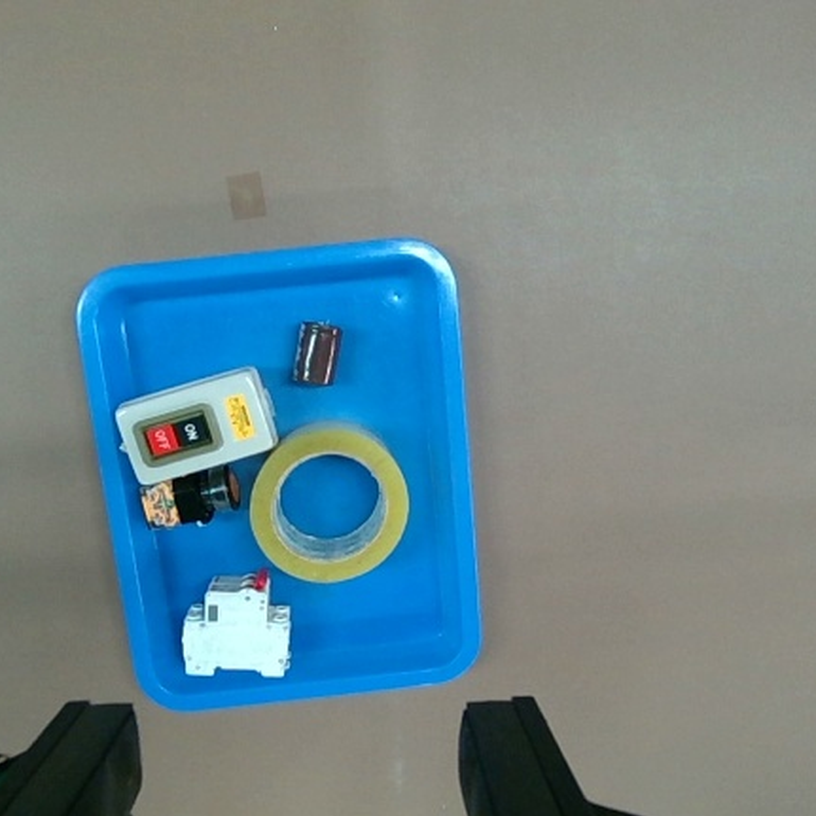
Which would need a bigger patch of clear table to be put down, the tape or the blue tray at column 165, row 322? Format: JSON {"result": "the blue tray"}
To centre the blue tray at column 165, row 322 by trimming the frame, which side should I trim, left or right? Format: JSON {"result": "right"}
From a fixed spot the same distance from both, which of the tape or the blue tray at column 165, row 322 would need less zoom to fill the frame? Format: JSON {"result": "the blue tray"}
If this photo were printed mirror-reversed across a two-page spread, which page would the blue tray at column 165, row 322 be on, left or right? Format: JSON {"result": "right"}
